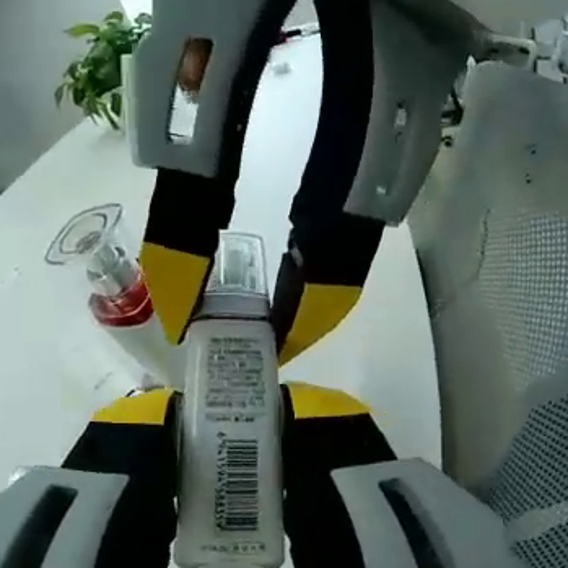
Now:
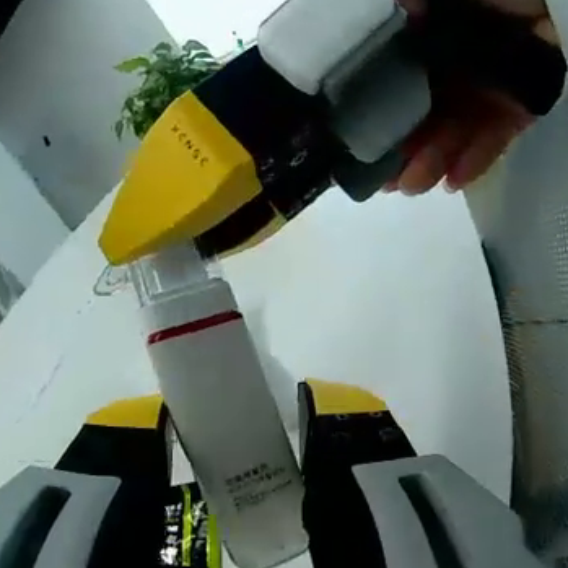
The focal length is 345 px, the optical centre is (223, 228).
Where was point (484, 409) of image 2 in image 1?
[414, 397]
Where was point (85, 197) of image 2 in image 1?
[13, 162]
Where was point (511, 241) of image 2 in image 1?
[441, 245]
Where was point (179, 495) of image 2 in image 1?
hidden
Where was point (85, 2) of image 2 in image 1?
out of view
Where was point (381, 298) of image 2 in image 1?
hidden
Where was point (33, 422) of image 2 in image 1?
out of view
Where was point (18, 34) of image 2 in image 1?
out of view
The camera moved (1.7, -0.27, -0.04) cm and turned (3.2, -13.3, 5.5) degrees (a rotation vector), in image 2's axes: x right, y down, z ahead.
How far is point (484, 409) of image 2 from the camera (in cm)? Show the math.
Match in image 1: (414, 397)
Lens distortion: too large to triangulate
Depth ≈ 13.9 cm
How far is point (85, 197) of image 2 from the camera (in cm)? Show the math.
Match in image 1: (13, 162)
Lens distortion: too large to triangulate
Depth ≈ 350.1 cm
